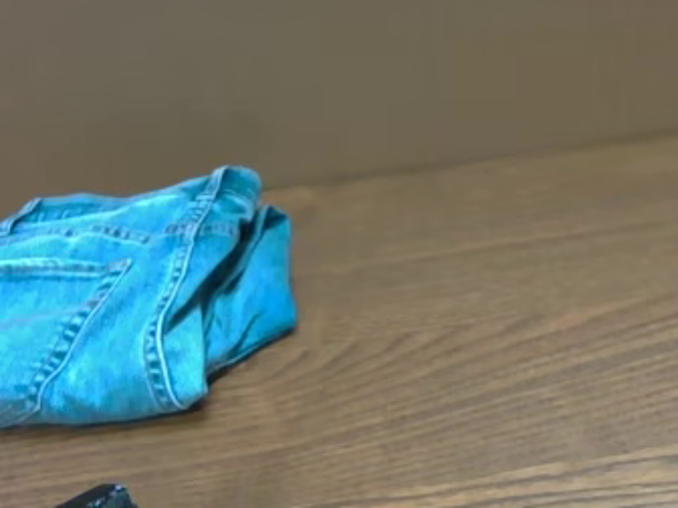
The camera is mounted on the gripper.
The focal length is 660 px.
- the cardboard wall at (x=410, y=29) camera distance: 55.4 cm
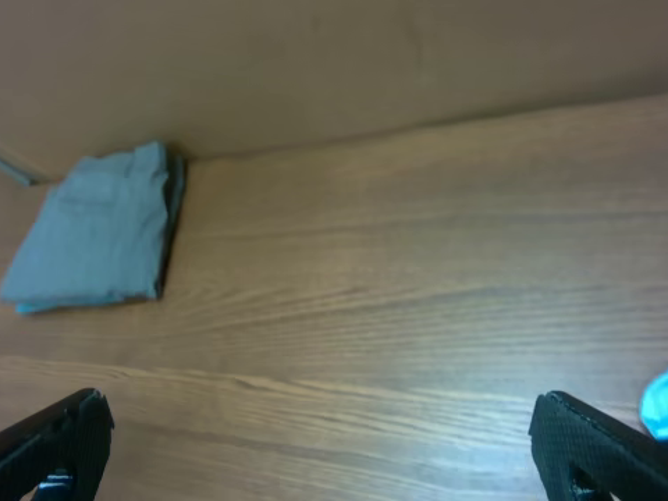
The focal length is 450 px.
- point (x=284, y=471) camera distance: 49.5 cm
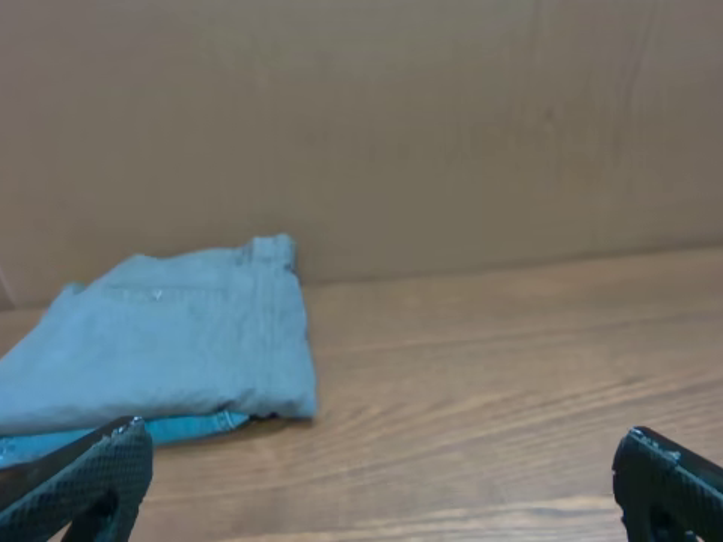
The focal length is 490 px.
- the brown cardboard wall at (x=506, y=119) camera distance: 58.4 cm
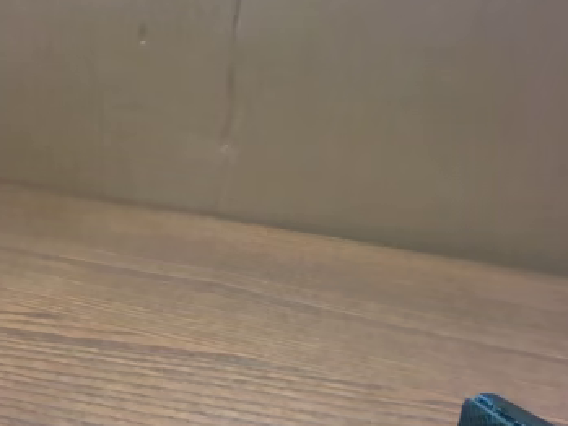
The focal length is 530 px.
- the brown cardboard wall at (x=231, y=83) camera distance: 58.2 cm
